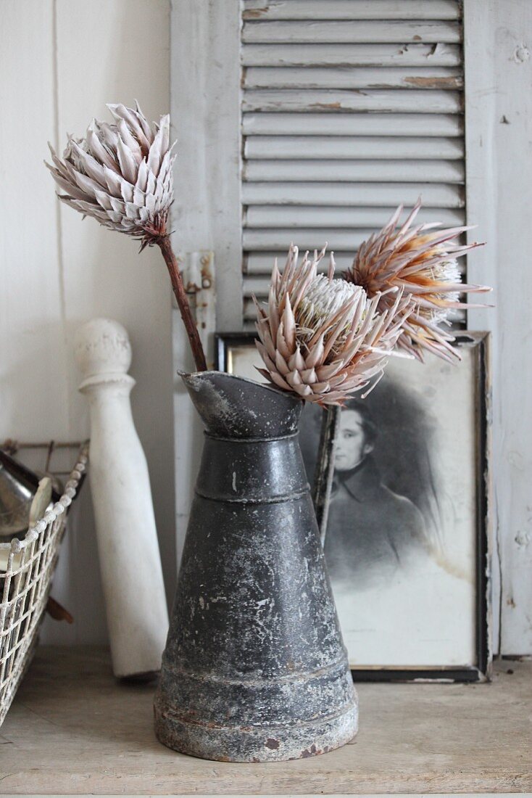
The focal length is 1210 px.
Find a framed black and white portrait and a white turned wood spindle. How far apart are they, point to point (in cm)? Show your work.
Framed black and white portrait: at (404, 512), depth ≈ 130.0 cm
White turned wood spindle: at (123, 503), depth ≈ 128.7 cm
Difference across the image ≈ 30.1 cm
Depth difference = 130.0 - 128.7 = 1.3 cm
Total distance = √(difference across the image² + depth difference²) = √(30.1² + 1.3²) = 30.1 cm
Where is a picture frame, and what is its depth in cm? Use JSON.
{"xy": [462, 489], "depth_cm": 129.7}
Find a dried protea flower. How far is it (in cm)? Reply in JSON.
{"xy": [127, 186], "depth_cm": 105.4}
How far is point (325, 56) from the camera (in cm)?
129.5
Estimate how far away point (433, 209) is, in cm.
131.3
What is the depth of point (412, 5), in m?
1.30
